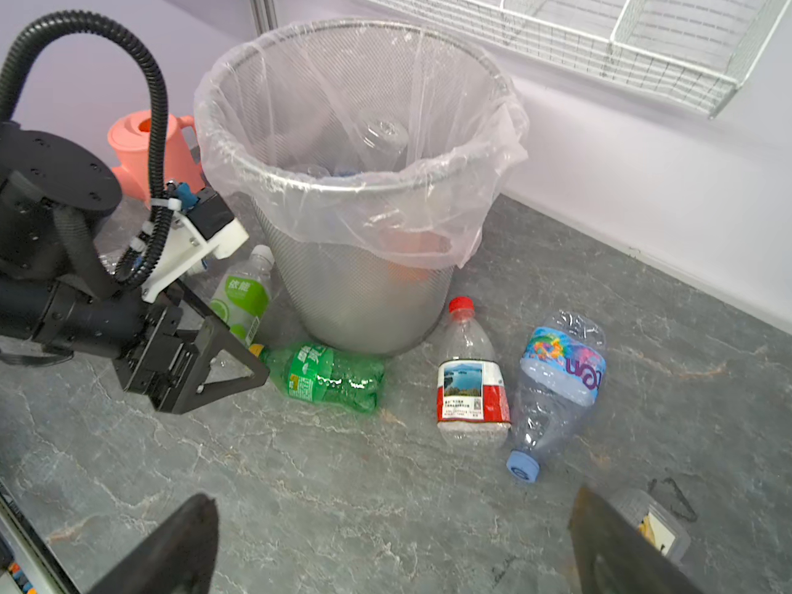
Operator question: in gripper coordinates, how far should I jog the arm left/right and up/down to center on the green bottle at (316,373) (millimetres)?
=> Left 84 millimetres and down 193 millimetres.
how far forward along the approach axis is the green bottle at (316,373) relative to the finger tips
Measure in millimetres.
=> 299 millimetres.
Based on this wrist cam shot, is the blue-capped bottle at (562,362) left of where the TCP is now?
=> No.
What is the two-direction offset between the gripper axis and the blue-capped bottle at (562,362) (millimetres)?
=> Right 192 millimetres and down 196 millimetres.
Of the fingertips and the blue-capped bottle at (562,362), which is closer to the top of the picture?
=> The blue-capped bottle at (562,362).
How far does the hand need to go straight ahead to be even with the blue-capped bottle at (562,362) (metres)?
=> 0.323 metres.
